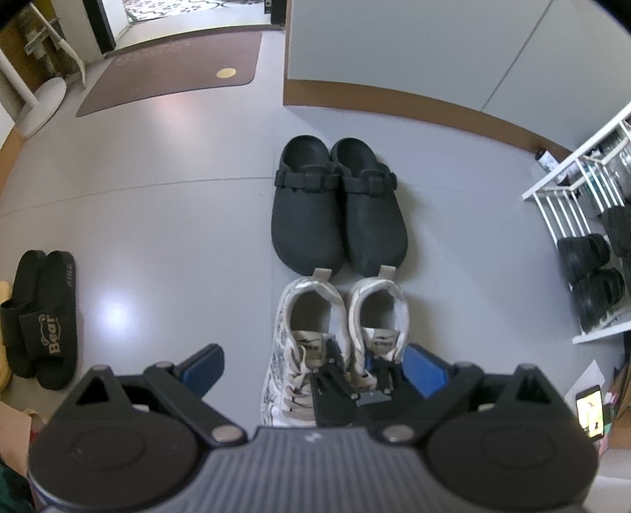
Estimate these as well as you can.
Does the point at (327, 287) appear closer to the camera than the point at (558, 210) in this picture? Write 1 for yes and 0 for no. 1
Need to know if the point at (418, 223) is further from the camera than the point at (229, 388). Write 1 for yes and 0 for no. 1
Is the point at (439, 130) less than 40 inches from the camera? Write 1 for yes and 0 for no. 1
Depth of the point at (441, 90) from the viewer? Answer in inches. Number only. 21.3
Tell me the distance from the camera to the point at (427, 54). Answer in inches. Number only. 17.7
what is distance between the point at (439, 130) and the point at (327, 287)
Answer in inches. Number only. 22.9
